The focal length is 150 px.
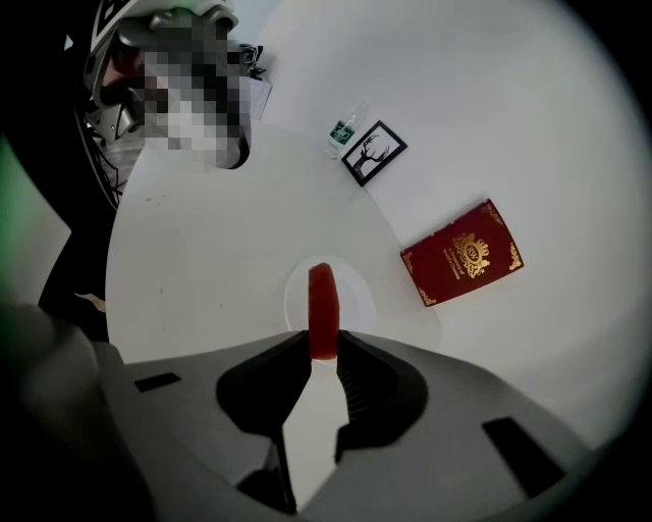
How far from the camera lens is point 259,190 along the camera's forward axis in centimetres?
22.8

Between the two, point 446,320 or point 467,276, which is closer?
point 467,276

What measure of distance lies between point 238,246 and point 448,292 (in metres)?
0.46

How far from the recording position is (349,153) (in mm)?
510

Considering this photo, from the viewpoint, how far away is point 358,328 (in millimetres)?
210

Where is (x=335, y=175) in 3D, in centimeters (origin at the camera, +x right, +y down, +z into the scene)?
(3.0, -23.8, 42.1)

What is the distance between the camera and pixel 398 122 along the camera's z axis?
37.7cm

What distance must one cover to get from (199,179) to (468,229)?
531mm

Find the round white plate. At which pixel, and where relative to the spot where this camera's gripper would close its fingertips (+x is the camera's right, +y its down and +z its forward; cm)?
(355, 294), offset (5.4, 0.6, 13.1)

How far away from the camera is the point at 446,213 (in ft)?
1.14

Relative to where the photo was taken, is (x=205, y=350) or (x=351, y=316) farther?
(x=351, y=316)

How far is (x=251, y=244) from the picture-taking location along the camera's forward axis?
0.18 metres

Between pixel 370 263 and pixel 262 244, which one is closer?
pixel 262 244

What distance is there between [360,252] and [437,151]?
0.38 m

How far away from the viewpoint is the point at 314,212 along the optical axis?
0.28 metres

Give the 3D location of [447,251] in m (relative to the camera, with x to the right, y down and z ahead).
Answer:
(0.302, -0.014, 0.323)

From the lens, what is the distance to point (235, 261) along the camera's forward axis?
16.0 centimetres

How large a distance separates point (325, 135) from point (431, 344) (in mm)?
849
